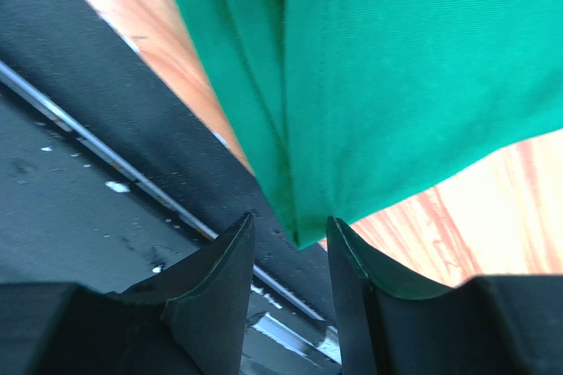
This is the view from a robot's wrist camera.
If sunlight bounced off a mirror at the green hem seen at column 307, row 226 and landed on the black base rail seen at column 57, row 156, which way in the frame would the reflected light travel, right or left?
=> Left.
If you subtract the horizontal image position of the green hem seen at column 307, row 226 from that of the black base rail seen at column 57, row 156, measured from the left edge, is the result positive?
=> No.
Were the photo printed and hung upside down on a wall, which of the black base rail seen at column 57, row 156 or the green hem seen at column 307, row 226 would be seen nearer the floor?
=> The black base rail.
